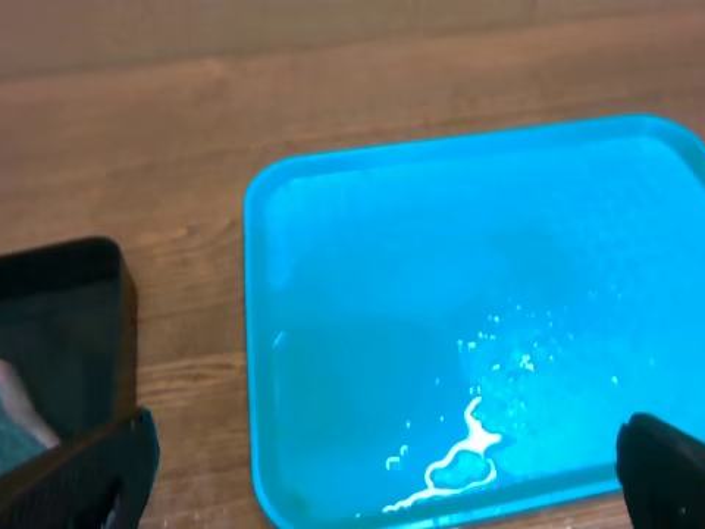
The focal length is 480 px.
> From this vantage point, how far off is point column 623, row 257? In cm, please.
35.6
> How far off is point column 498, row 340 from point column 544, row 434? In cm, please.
6.7
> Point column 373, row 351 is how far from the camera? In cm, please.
32.5
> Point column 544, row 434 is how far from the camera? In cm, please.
28.8
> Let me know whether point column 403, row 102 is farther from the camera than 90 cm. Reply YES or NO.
NO
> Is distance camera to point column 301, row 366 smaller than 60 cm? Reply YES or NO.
YES
